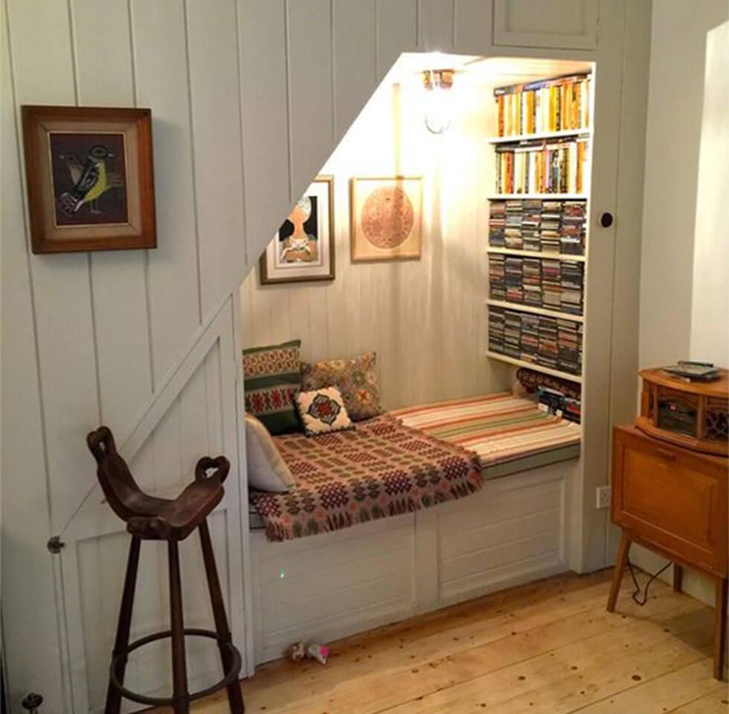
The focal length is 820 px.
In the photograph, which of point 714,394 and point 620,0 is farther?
point 620,0

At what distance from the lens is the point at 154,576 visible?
105 inches

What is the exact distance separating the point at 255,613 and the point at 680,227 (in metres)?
2.20

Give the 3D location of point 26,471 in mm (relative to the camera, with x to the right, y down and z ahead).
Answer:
(-1004, 339, 2438)

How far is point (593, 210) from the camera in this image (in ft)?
10.9

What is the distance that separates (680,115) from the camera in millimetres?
3219

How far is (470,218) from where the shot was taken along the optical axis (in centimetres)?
399

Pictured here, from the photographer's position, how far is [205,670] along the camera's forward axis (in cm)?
280

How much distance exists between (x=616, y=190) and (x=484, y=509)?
141 cm

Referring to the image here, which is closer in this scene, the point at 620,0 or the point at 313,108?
the point at 313,108

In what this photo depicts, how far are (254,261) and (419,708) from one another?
61.1 inches

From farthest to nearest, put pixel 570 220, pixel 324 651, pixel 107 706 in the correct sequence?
pixel 570 220
pixel 324 651
pixel 107 706

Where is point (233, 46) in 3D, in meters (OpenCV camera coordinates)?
(-0.40, -0.95, 2.52)

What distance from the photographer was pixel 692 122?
317cm

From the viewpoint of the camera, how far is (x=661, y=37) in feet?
10.7

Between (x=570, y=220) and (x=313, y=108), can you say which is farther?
(x=570, y=220)

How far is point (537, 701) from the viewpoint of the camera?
8.89ft

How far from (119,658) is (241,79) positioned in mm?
1820

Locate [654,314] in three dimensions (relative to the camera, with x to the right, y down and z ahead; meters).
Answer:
(1.21, -0.18, 3.43)

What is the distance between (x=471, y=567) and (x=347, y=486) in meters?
0.78

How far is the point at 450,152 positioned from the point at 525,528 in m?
1.76

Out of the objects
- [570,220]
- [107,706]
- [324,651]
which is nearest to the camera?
[107,706]

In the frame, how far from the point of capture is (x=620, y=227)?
3400mm
